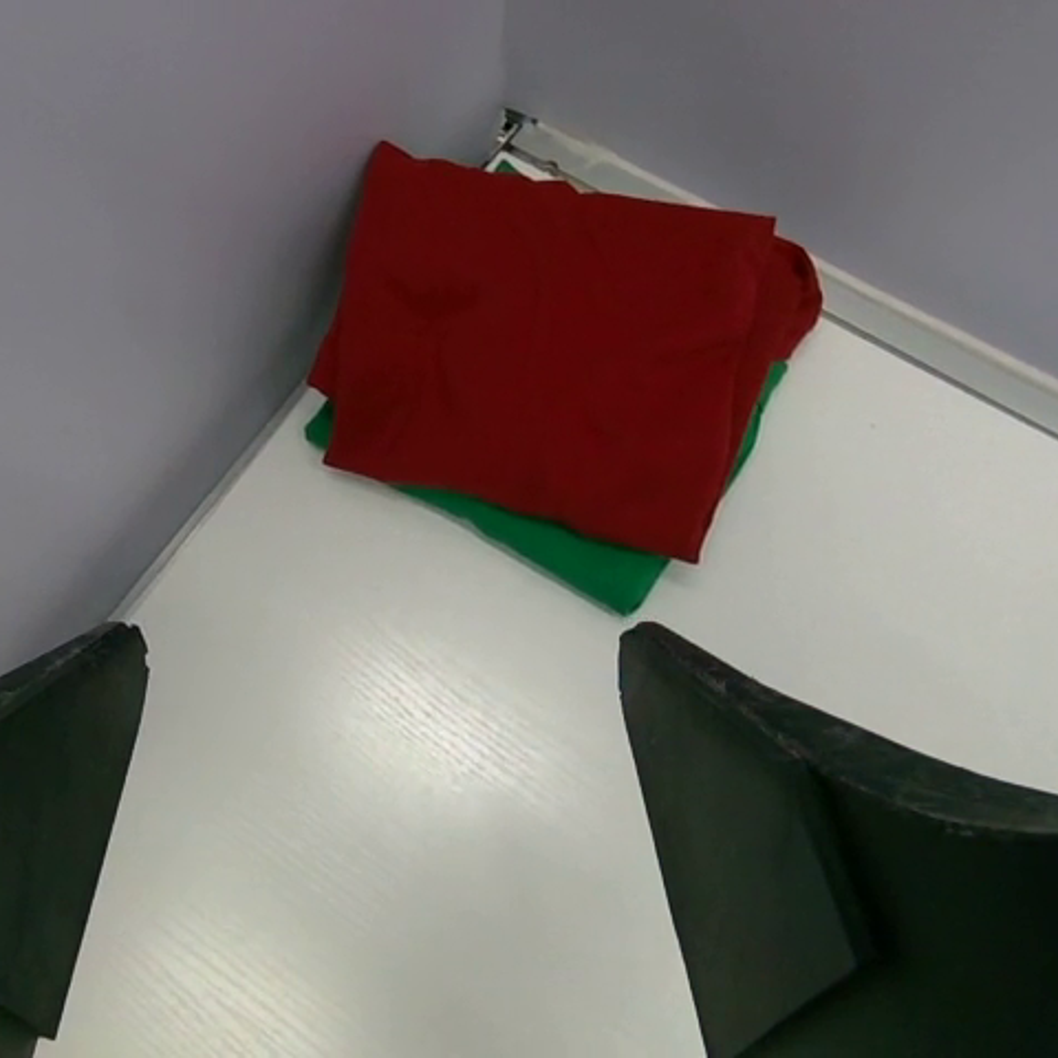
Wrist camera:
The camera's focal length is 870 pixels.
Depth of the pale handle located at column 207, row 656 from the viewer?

I'd need a view that shows the pale handle, and this one doesn't.

